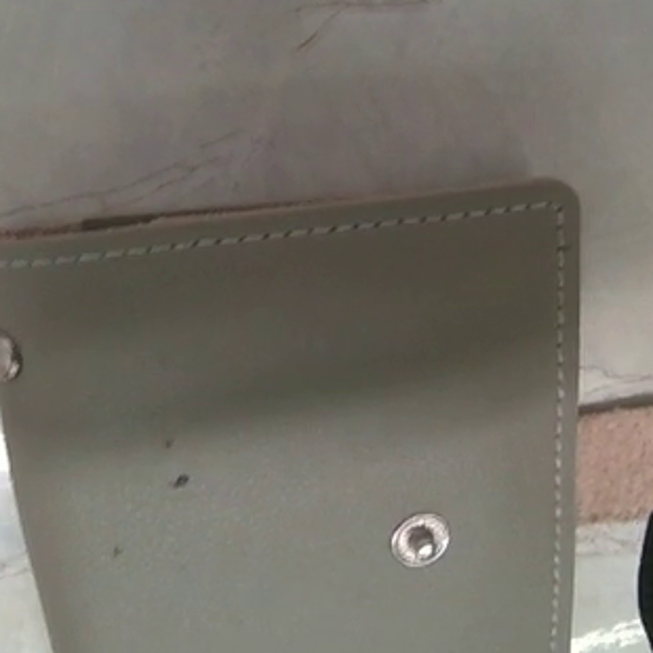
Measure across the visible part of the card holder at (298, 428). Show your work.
Real span ≈ 8.3 cm
Opposite edges: (11, 461), (574, 461)
Apparent span = 574 - 11 = 563 px
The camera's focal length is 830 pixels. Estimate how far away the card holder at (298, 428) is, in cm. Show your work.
Depth = focal length * real span / apparent span = 830 * 8.3 / 563 = 12.2 cm
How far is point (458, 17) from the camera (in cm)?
11.6
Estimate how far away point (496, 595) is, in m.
0.133
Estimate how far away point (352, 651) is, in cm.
13.2
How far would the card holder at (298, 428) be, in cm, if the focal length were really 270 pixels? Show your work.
Depth = focal length * real span / apparent span = 270 * 8.3 / 563 = 4.0 cm
